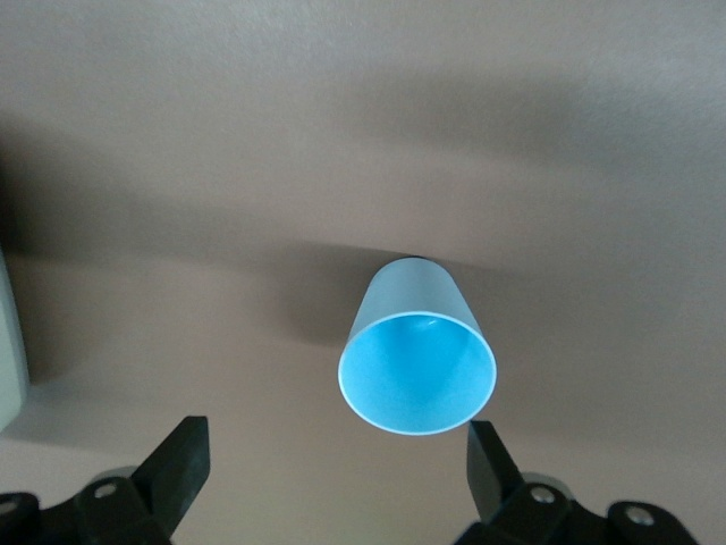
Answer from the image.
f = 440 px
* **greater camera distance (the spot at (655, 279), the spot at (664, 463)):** spot at (664, 463)
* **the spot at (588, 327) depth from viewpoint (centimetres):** 29.3
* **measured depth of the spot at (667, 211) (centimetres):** 25.4
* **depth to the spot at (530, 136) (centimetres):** 24.0
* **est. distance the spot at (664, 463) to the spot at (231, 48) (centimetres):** 42.4
